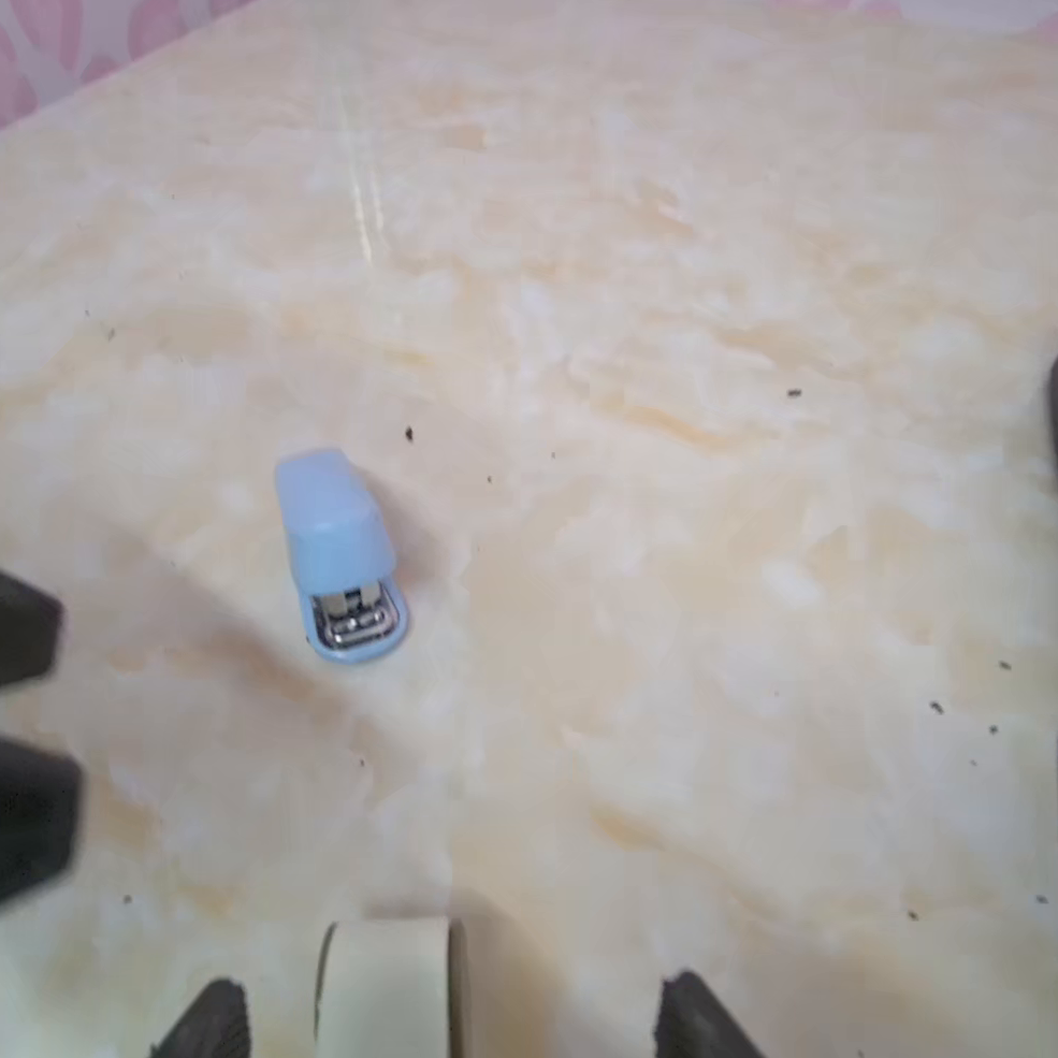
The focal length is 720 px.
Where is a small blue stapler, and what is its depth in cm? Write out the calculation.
Position in the image: (341, 551)
Edge pixels: (291, 566), (391, 544)
Apparent size = sqrt((391 - 291)^2 + (566 - 544)^2) = 102 px
Real size: about 2.5 cm
Depth = focal length * real size / apparent size = 720 * 2.5 / 102 = 17.6 cm
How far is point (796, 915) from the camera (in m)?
0.15
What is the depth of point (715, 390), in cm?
25.0
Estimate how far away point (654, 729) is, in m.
0.18
